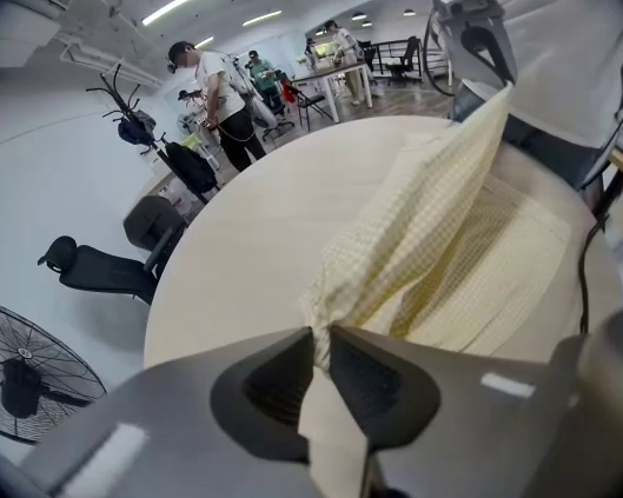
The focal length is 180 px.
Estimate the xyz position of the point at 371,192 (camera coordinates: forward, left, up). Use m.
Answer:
(0.300, -0.108, 0.101)

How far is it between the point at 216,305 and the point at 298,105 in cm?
295.9

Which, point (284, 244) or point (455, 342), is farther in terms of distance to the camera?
point (284, 244)

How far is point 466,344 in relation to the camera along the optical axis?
131mm

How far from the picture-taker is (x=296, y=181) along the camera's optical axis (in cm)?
39.9

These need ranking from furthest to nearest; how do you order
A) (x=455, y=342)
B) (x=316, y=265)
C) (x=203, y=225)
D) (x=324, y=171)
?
1. (x=203, y=225)
2. (x=324, y=171)
3. (x=316, y=265)
4. (x=455, y=342)

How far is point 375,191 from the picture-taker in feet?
0.98

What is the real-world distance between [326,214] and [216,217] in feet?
1.05

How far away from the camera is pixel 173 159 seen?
105.4 cm

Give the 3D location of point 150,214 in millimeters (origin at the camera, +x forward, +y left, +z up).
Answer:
(959, 1106, 225)

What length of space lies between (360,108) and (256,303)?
10.789ft

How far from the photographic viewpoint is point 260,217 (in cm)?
37.1

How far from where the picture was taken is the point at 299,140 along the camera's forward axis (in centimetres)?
53.2

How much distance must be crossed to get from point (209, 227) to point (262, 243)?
212mm

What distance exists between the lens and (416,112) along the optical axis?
1846 millimetres

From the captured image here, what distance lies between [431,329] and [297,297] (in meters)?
0.17

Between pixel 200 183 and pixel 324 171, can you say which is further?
pixel 200 183

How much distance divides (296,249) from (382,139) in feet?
1.18

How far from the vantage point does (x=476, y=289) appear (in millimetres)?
151

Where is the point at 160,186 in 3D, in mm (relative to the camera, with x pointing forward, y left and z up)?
(1318, 1419, 575)

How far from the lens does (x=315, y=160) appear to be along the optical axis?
427mm

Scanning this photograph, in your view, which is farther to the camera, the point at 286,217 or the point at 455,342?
the point at 286,217

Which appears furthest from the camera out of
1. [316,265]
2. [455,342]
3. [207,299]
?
[207,299]
